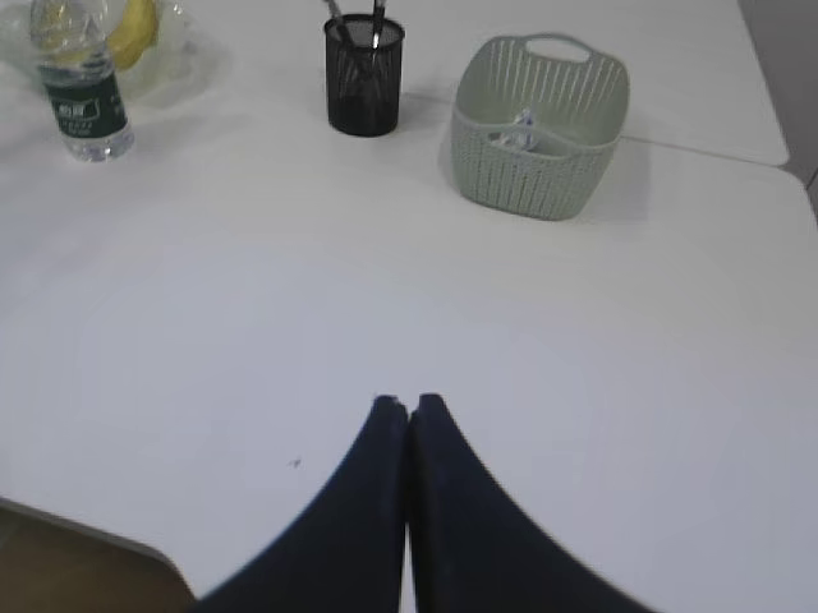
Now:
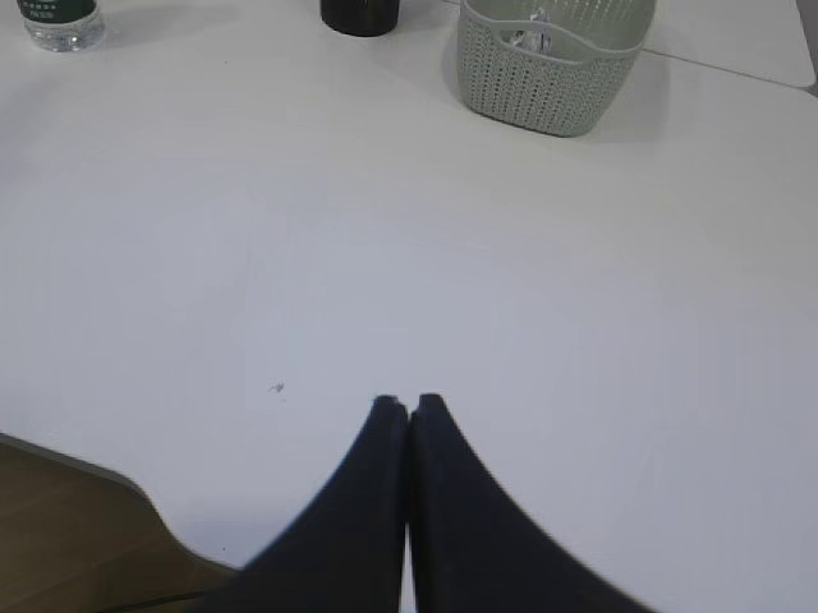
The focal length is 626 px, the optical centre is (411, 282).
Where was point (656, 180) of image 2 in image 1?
[641, 258]
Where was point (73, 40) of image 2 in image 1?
[107, 151]
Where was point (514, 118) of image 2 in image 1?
[506, 205]
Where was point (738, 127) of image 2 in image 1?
[716, 205]
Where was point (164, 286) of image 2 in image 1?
[188, 375]
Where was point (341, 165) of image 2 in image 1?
[349, 255]
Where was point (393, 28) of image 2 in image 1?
[393, 129]
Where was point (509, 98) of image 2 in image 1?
[501, 189]
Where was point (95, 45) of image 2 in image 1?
[125, 154]
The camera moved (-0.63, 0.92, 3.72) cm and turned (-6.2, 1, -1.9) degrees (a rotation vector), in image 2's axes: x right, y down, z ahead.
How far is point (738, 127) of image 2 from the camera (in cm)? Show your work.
In image 1: (716, 205)
Lens distortion: small
Corrected for the turn = (716, 205) rotated by (6.2, -1, 1.9) degrees = (712, 146)
Disparity in x = 712 - 738 = -26 px
Pixels from centre = 712 - 411 = 301 px
Depth = (focal length * move right - pixels from centre * move ahead) / disparity = (626 * (-0.63) - 301 * 3.72) / (-26) = (-394.38 - 1119.72) / (-26) = -1514.1 / (-26) = 58.2 cm
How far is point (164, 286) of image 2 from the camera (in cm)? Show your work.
In image 1: (188, 375)
Lens distortion: small
Corrected for the turn = (188, 375) rotated by (6.2, -1, 1.9) degrees = (176, 299)
Disparity in y = 299 - 286 = 13 px
Pixels from centre = 299 - 282 = 17 px
Depth = (focal length * move down - pixels from centre * move ahead) / disparity = (626 * 0.92 - 17 * 3.72) / 13 = (575.92 - 63.24) / 13 = 512.68 / 13 = 39.4 cm
